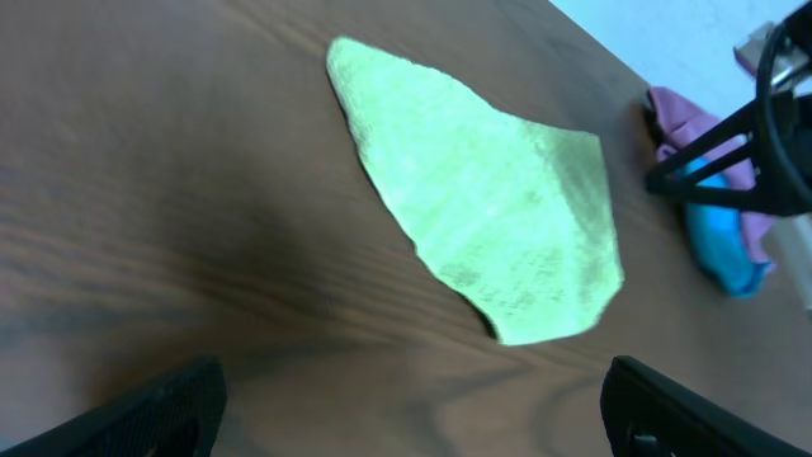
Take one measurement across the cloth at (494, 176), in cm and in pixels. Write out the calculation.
Real size ≈ 24.6 cm
Edge pixels: (424, 67), (590, 326)
Size in the image = √((590 - 424)² + (326 - 67)²) = 308 px
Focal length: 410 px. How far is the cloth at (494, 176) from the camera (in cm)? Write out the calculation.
Distance = focal length · real size / size in the image = 410 · 24.6 / 308 = 32.7 cm
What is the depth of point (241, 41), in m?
0.249
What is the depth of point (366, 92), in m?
0.277
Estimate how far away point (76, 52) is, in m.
0.193
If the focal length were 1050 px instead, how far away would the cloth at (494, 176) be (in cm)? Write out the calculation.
Distance = focal length · real size / size in the image = 1050 · 24.6 / 308 = 83.9 cm
